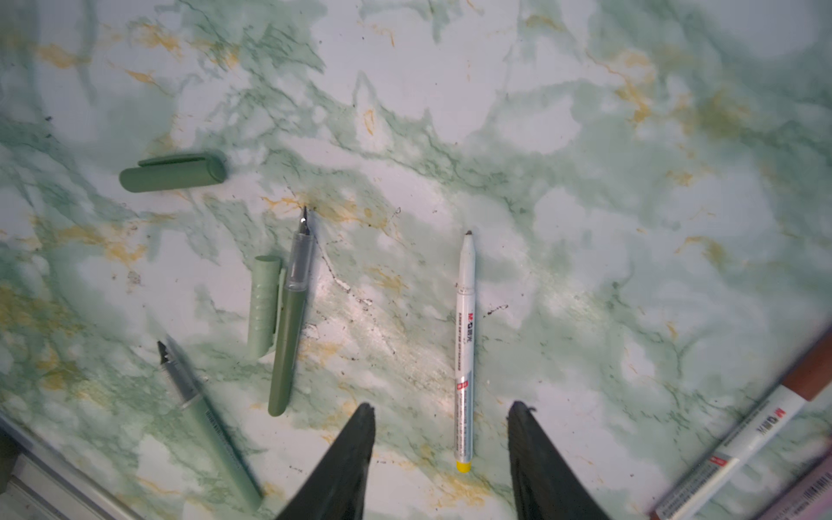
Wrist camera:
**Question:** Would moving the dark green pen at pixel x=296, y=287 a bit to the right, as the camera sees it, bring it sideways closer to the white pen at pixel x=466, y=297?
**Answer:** Yes.

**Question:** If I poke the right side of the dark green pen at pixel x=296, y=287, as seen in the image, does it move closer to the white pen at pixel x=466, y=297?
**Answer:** No.

